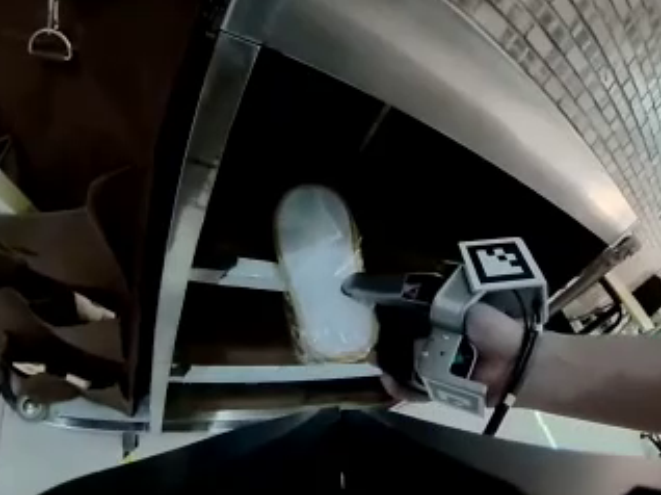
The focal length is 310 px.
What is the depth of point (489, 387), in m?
0.247
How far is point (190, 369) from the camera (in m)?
0.492
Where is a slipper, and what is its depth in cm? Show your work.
Position in the image: (319, 271)
Edge pixels: (282, 283), (362, 267)
Size in pixels = sqrt((362 - 282)**2 + (283 - 267)**2) = 82 px
Real size ~ 9.1 cm
Depth = focal length * real size / size in pixels = 310 * 9.1 / 82 = 34.4 cm
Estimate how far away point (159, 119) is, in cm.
19.6
